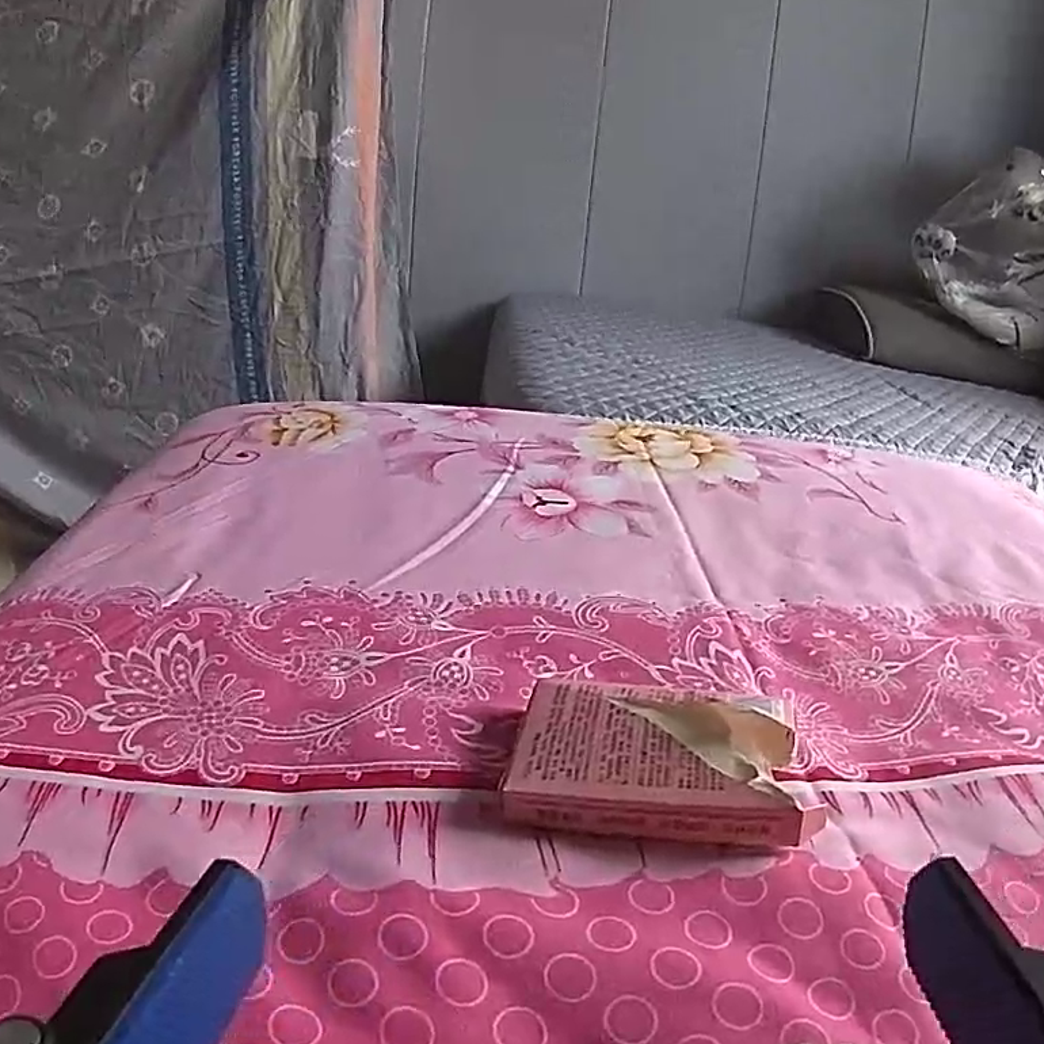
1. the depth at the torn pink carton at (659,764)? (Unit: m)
0.271 m
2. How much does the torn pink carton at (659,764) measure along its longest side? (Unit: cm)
8.8 cm
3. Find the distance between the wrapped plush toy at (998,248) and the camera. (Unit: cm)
165.4 cm
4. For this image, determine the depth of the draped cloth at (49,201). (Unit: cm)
106.1 cm
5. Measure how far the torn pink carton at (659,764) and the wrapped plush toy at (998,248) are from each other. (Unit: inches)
75.9 in
